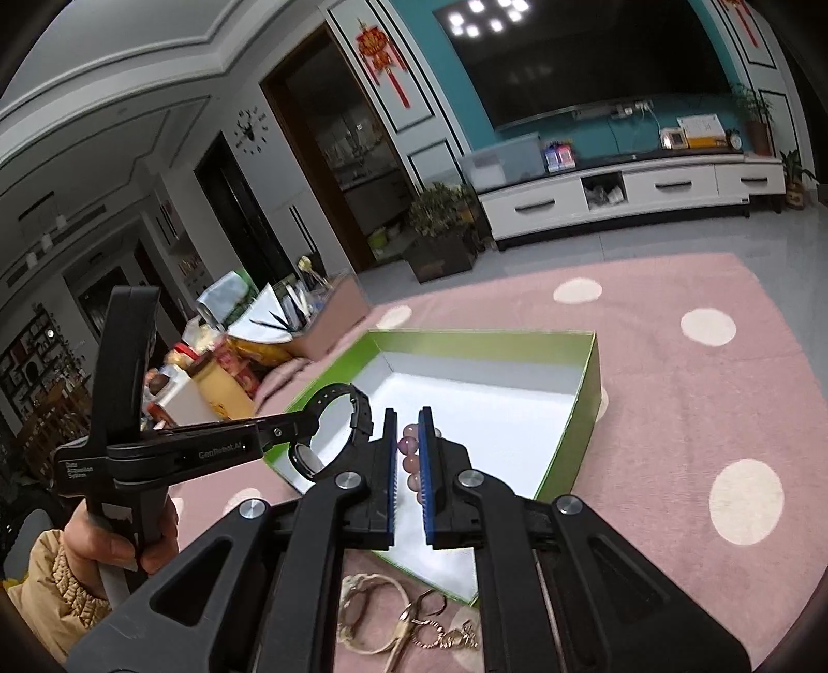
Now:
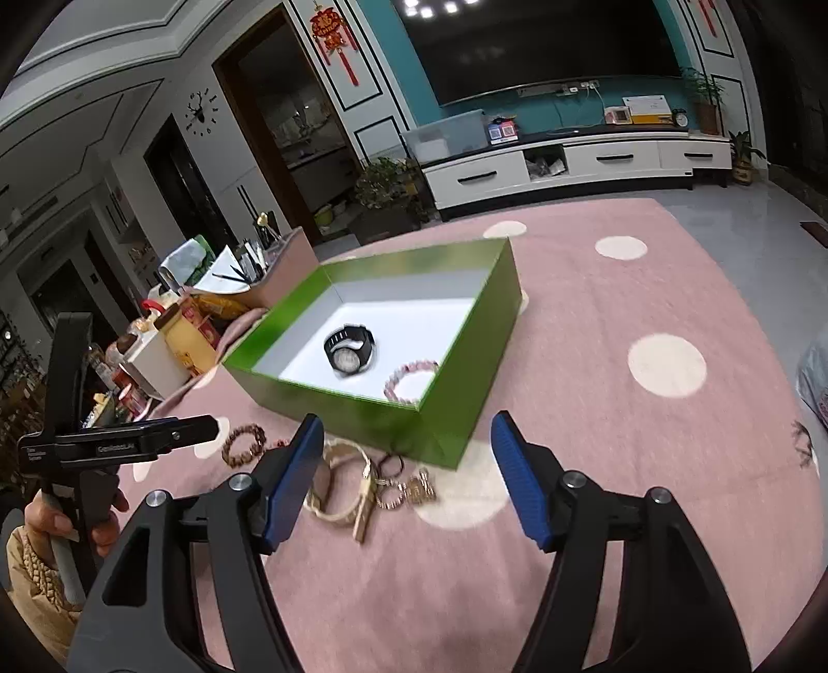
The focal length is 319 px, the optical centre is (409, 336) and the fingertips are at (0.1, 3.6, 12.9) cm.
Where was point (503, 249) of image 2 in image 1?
[592, 349]
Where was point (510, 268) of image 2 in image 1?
[595, 366]
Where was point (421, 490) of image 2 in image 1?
[462, 642]
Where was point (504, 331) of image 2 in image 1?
[582, 448]
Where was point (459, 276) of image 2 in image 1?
[532, 366]
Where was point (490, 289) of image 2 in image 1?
[580, 405]
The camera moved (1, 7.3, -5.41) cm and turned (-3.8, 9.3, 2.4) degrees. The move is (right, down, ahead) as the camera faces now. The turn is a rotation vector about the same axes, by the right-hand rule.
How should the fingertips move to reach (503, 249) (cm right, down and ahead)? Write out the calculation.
In image 1: (592, 349)
Lens distortion: too large to triangulate
Depth ≈ 27.2 cm
Right of the camera ≈ 8.5 cm
Down from the camera ≈ -7.8 cm
From the fingertips = (right, down, depth) - fingertips = (8.5, -7.8, 27.2) - (0.1, 3.6, 12.9) = (8.4, -11.4, 14.3) cm
If I closed now, would that point be between the fingertips? no
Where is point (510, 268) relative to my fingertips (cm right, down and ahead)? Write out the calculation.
In image 1: (595, 366)
Lens distortion: too large to triangulate
Depth ≈ 28.7 cm
Right of the camera ≈ 9.6 cm
Down from the camera ≈ -6.4 cm
From the fingertips = (right, down, depth) - fingertips = (9.6, -6.4, 28.7) - (0.1, 3.6, 12.9) = (9.5, -10.0, 15.8) cm
If I closed now, would that point be between the fingertips? no
